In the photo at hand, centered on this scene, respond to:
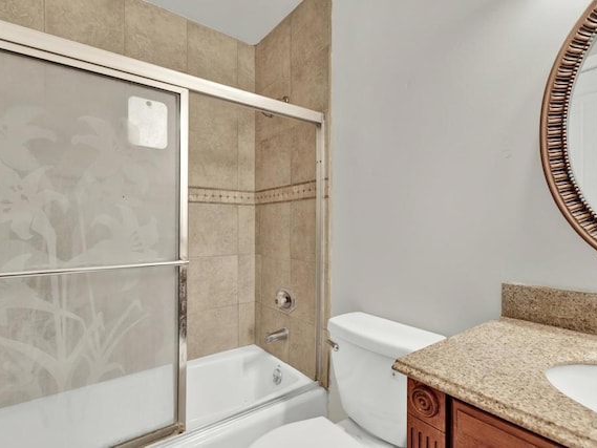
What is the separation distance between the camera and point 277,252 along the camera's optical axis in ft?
6.74

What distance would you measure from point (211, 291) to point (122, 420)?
0.94 meters

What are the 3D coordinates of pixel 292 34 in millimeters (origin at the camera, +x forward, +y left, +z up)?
(1897, 38, 1125)

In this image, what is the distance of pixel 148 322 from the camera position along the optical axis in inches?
48.4

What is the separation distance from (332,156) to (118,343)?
1.23 m

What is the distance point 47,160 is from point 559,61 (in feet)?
5.00

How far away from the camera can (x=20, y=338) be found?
3.39 feet

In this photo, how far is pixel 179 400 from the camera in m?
1.27

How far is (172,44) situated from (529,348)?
2220 mm

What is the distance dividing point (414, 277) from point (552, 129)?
635 millimetres

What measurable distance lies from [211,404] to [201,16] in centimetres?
230

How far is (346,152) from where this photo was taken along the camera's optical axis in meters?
1.54

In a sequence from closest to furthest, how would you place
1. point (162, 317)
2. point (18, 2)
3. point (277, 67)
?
point (162, 317)
point (18, 2)
point (277, 67)

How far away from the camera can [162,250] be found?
4.05 feet

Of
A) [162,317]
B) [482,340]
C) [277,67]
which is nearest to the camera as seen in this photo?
[482,340]

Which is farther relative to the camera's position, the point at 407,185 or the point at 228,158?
the point at 228,158

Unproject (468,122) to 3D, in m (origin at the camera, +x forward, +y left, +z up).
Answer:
(1.07, -0.57, 0.34)

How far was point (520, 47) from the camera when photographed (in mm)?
948

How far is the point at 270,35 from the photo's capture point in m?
2.09

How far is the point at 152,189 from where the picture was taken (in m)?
1.21

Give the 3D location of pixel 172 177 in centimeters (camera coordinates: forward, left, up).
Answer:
(124, 49, 18)

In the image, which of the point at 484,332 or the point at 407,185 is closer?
the point at 484,332
